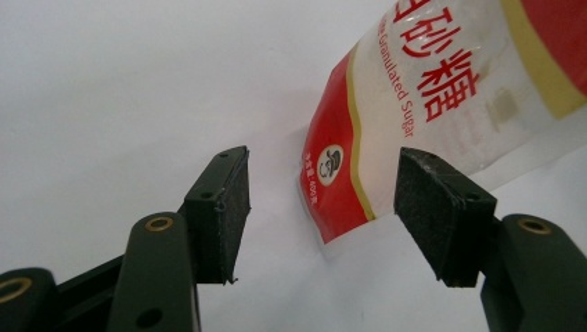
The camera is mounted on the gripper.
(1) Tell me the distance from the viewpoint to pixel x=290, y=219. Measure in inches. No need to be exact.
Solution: Somewhere near 7 inches.
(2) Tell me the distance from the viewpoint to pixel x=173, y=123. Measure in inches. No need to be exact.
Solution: Somewhere near 7 inches.
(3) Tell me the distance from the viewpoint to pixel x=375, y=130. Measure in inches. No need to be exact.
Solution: Somewhere near 5 inches.
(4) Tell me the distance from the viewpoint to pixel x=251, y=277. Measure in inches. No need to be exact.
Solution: Somewhere near 6 inches.
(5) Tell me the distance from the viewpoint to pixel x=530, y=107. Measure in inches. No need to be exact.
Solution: Somewhere near 3 inches.
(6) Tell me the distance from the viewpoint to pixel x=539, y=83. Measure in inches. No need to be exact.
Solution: Somewhere near 3 inches.
